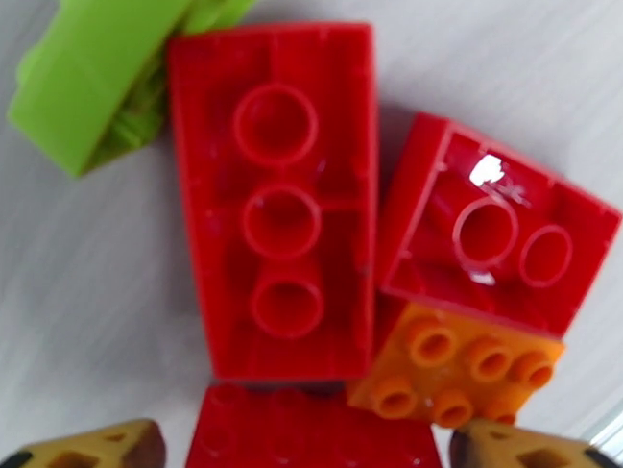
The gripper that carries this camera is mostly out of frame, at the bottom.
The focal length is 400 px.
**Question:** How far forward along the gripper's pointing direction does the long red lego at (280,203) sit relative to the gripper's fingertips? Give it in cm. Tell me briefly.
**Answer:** Something like 0.9 centimeters.

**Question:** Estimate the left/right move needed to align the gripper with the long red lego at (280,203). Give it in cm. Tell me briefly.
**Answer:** Maybe 0.5 centimeters left.

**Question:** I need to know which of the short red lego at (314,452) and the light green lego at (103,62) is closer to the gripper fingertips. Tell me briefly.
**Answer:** closer: the short red lego

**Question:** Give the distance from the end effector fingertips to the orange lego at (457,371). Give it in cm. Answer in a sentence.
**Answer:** Distance is 4.0 centimeters.

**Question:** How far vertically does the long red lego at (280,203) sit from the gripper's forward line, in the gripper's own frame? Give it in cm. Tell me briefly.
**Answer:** Looks like 5.9 centimeters up.

